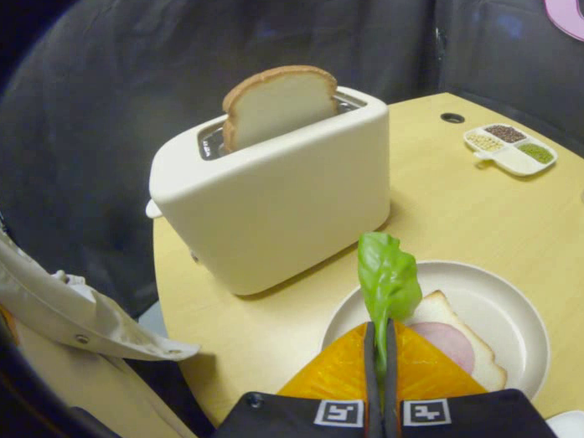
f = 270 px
Input: How far into the scene is point (208, 383), counting from the camera? Write numbers in words.
Output: Twenty-four centimetres
Input: What's the depth of point (529, 125) in this frame? Write numbers in words.
Output: Forty-nine centimetres
Input: Which has the larger depth value, point (346, 198) or point (329, 336)?
Output: Point (346, 198)
Input: Compute the depth of point (344, 27) in camera coordinates. Write numbers in words.
Output: Fifty-eight centimetres
